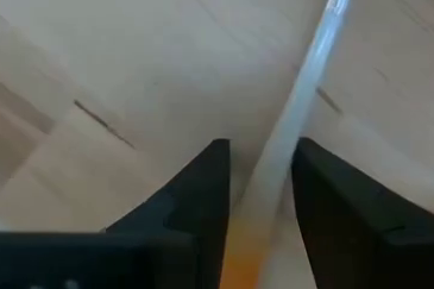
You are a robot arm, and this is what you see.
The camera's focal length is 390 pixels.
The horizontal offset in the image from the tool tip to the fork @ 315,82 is 0.015 meters to the right.
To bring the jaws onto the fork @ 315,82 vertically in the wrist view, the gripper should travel 0.020 meters up.
